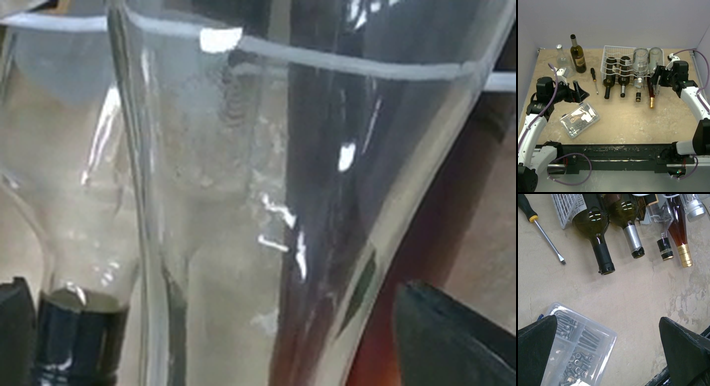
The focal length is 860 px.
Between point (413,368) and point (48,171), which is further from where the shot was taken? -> Point (48,171)
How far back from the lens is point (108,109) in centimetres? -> 23.4 cm
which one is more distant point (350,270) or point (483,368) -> Point (350,270)
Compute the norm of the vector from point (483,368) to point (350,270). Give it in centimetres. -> 4.7 cm
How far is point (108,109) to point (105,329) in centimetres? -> 7.3 cm
